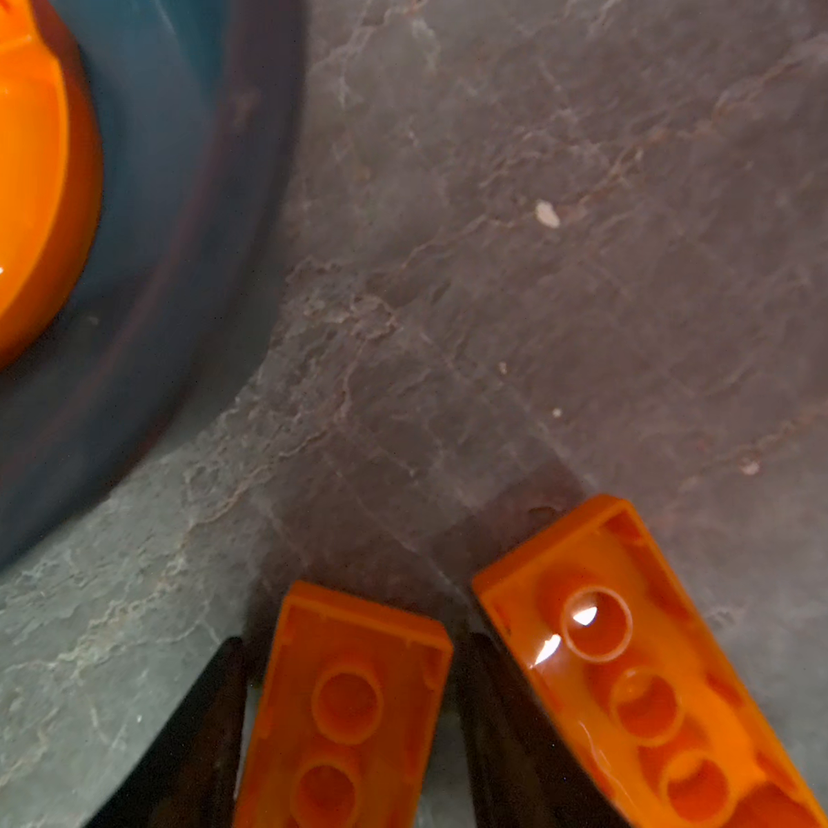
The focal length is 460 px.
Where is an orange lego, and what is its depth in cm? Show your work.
Location: (353, 748)
Edges: (260, 703), (430, 742)
Apparent size = √((430 − 260)² + (742 − 703)²) = 174 px
True size ≈ 3.1 cm
Distance = focal length × true size / apparent size = 460 × 3.1 / 174 = 8.2 cm
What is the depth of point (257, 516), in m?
0.099
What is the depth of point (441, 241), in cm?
10.0
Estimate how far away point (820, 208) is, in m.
0.098
